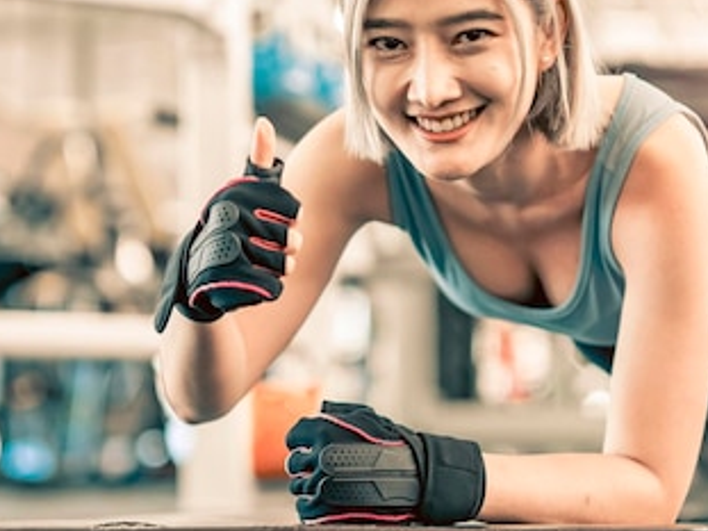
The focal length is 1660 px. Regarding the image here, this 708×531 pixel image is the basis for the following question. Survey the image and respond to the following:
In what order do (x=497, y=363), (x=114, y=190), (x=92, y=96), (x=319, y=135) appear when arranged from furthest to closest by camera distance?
(x=92, y=96) → (x=497, y=363) → (x=114, y=190) → (x=319, y=135)

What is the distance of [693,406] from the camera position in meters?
1.53

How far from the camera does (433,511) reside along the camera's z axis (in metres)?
1.43

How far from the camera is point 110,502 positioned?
399 centimetres

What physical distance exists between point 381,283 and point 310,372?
0.84m

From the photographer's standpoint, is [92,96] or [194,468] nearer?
[194,468]

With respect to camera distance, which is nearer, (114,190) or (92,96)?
(114,190)

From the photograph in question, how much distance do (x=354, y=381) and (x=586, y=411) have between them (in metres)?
0.71

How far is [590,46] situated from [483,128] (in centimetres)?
17

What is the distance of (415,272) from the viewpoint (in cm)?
477

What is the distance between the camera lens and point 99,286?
478cm

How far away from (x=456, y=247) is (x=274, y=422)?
201 cm

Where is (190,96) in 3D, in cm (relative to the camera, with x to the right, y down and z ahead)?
(-30, -30, 298)

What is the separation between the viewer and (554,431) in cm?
501

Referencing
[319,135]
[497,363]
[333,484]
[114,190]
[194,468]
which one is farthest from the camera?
[497,363]

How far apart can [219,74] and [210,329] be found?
147cm

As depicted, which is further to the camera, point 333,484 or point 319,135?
point 319,135

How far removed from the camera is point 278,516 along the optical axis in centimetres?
211

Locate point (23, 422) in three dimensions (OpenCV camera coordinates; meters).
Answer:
(-1.04, 0.50, 5.24)

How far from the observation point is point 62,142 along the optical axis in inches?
203

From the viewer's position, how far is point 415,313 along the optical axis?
5.08m

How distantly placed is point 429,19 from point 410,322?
3659 mm

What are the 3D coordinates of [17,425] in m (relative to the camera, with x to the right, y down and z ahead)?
(-1.06, 0.50, 5.23)
